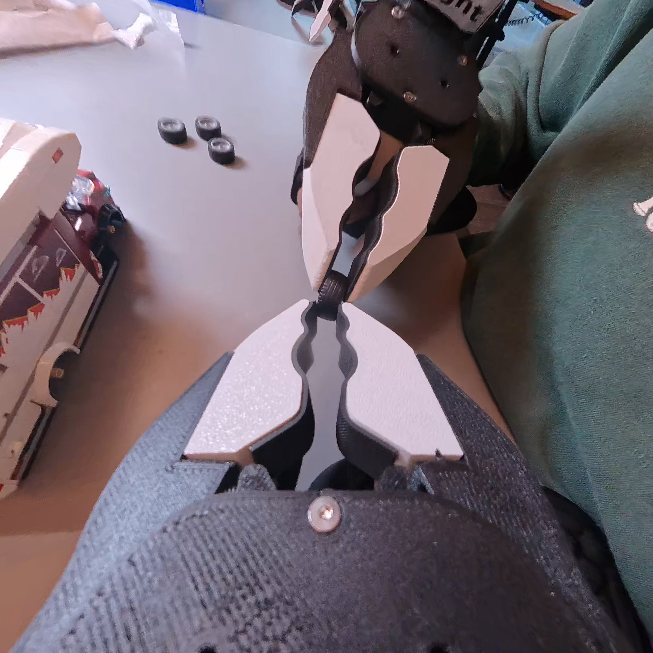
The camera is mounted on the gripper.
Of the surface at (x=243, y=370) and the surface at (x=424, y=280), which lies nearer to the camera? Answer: surface at (x=243, y=370)
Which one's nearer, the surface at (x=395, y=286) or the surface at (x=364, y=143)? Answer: surface at (x=364, y=143)
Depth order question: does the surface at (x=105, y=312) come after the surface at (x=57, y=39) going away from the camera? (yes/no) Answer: no
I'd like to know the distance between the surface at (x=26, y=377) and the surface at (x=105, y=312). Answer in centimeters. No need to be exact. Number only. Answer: 6
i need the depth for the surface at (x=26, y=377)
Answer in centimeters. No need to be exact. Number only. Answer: 12
